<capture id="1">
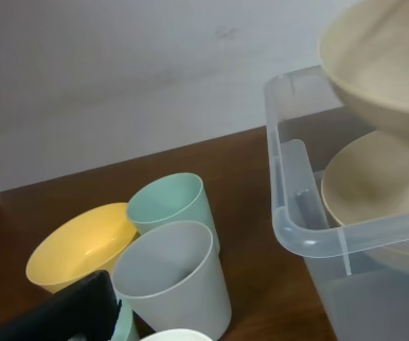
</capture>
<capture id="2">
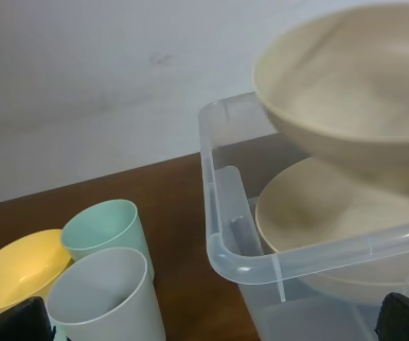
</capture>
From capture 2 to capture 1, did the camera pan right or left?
left

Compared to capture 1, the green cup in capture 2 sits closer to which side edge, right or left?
left

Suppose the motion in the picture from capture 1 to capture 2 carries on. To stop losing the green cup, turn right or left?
left

